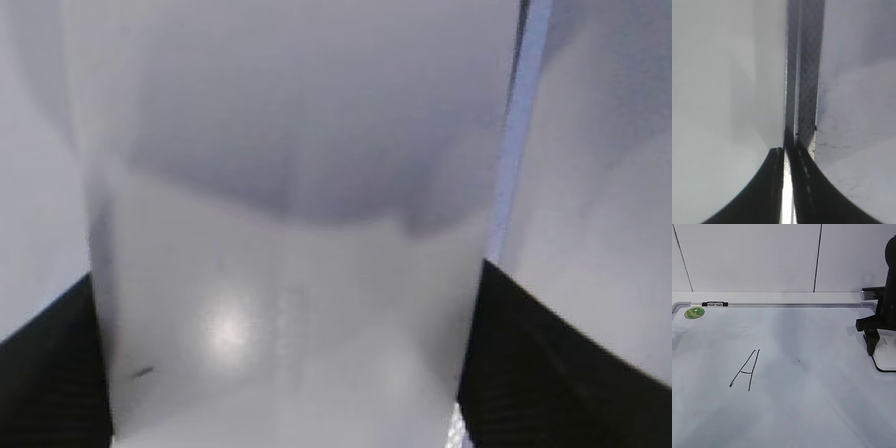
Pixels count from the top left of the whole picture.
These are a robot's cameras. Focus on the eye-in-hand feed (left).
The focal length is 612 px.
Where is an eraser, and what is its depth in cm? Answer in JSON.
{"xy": [293, 142], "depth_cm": 8.7}
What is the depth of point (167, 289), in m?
0.095
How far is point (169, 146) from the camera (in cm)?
8.6
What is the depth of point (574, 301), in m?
0.159
